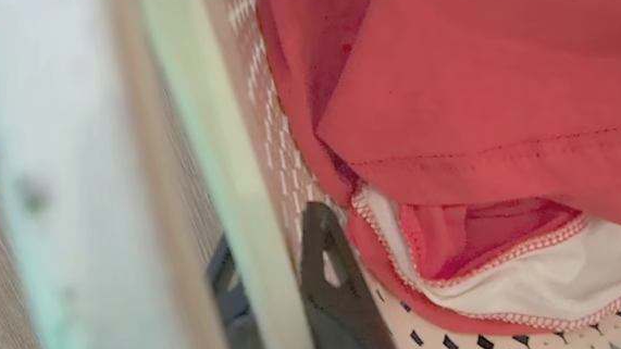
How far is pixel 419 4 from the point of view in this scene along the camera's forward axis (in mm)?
118

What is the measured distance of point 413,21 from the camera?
0.120 meters

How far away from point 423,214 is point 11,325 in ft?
1.295

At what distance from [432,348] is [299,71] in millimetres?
95

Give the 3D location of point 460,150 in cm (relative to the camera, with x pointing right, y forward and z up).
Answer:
(3.9, 13.9, 0.6)

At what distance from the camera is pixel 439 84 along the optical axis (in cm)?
13.0

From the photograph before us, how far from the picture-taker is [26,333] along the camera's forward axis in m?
0.425

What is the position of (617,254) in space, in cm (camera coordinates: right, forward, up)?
(9.7, 17.1, -2.5)

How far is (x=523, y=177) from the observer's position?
0.143 meters

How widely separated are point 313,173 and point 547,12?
0.074 m

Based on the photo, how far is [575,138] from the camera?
0.453 ft

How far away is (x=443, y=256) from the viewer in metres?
0.161

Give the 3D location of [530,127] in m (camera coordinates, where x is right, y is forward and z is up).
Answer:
(0.056, 0.137, 0.012)

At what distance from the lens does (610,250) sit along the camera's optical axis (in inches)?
6.70

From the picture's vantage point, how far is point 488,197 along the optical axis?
14.7 centimetres

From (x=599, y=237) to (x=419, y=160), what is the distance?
7.1 centimetres
